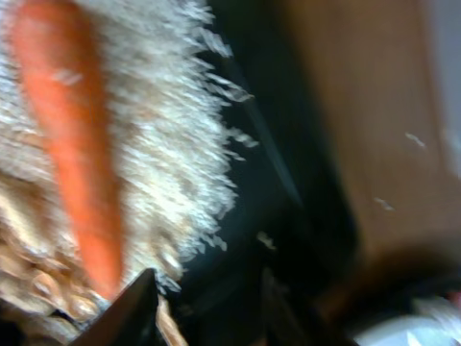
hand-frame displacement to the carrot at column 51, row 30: left 2.0 inches, then up 2.7 inches, then forward 1.6 inches
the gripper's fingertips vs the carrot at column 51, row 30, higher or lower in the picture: lower
